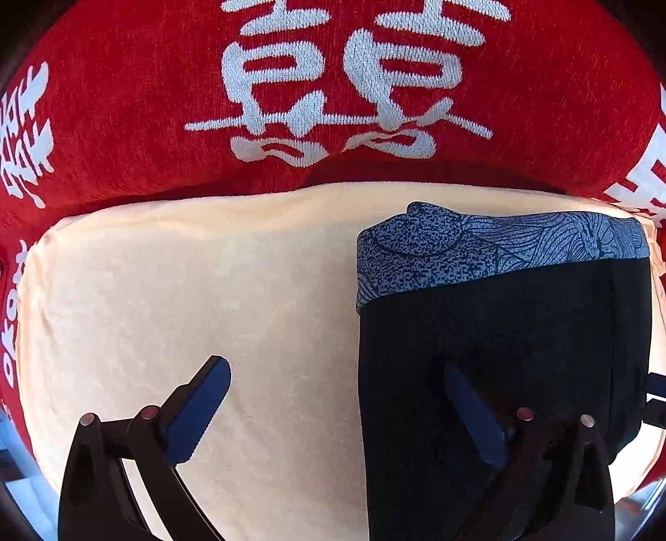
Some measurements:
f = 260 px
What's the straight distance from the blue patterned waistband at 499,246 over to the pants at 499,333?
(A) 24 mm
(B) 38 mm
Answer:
(B)
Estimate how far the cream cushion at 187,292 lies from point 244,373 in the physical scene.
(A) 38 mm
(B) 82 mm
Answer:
(B)
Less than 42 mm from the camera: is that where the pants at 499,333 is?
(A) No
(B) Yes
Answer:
(A)
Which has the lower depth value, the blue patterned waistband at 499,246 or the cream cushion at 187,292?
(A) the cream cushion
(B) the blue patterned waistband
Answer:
(B)
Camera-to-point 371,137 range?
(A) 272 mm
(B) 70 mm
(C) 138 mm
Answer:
(C)
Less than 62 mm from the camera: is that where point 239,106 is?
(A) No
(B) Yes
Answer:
(A)
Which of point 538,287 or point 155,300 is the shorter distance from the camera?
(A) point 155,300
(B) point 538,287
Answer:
(B)
